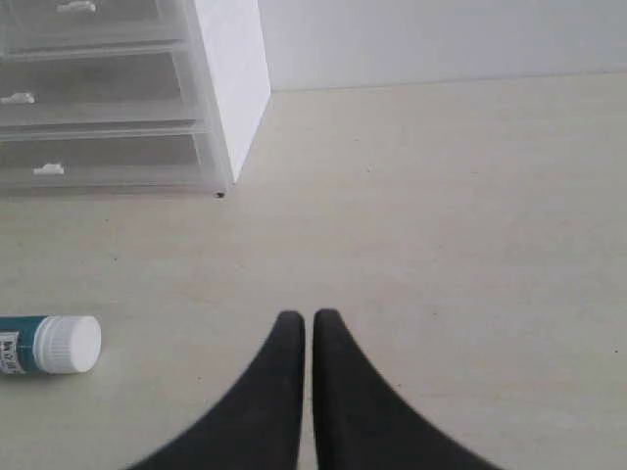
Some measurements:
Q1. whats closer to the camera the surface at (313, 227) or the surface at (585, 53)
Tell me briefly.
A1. The surface at (313, 227) is closer.

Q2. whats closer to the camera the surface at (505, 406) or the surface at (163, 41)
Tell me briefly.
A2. The surface at (505, 406) is closer.

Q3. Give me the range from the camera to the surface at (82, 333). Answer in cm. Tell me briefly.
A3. Approximately 32.9cm.

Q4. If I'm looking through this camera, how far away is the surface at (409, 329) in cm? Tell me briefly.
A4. 33.8cm or so.

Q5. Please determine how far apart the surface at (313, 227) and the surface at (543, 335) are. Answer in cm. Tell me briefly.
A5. They're about 20.5cm apart.

